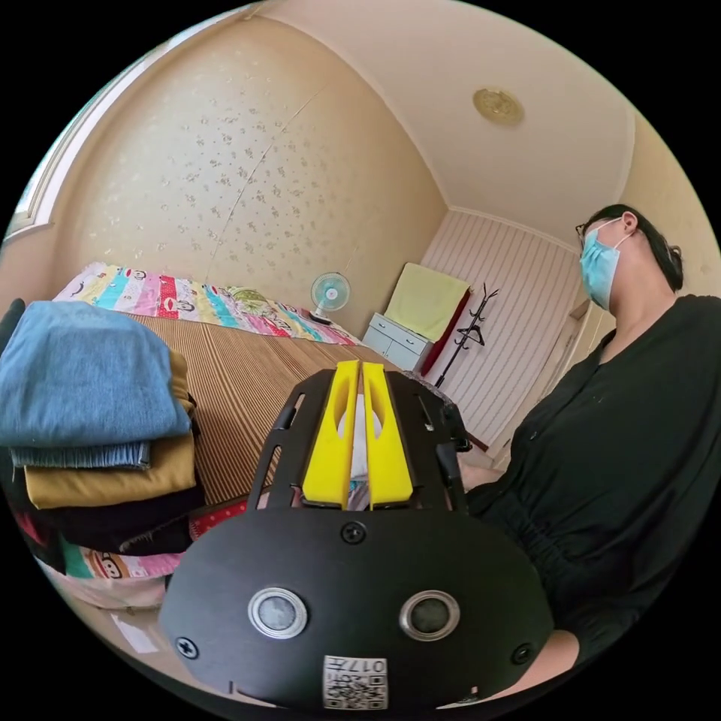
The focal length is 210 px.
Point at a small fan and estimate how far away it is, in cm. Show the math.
Location: (331, 291)
Edges: (311, 297), (348, 299)
Size in pixels = √((348 - 311)² + (299 - 297)²) = 37 px
Real size ≈ 35.6 cm
Distance from the camera = focal length · real size / size in pixels = 210 · 35.6 / 37 = 202.1 cm
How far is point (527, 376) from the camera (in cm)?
240.8
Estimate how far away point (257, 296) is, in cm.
146.3
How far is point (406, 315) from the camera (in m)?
3.006
